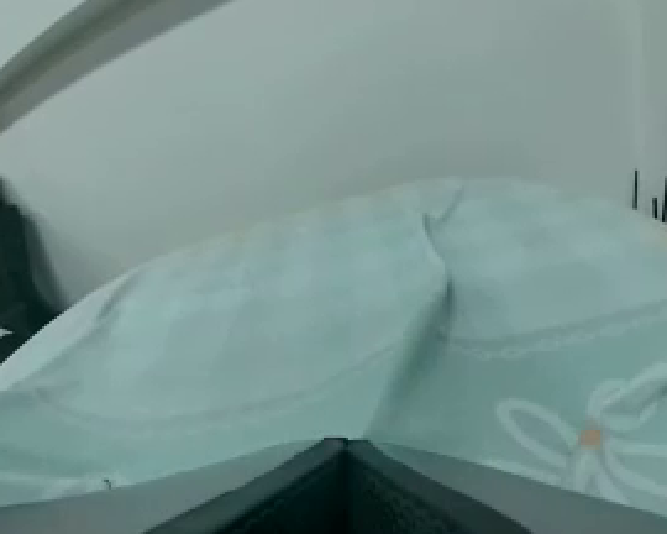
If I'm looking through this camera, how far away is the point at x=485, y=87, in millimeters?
907 mm
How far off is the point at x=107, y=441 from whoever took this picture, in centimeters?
31.5 cm
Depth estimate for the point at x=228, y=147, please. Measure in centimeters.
114.2 cm
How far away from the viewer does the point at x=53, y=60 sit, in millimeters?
1121 mm
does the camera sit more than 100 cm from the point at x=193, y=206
Yep
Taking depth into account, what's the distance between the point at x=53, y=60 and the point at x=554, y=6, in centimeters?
168.6 cm
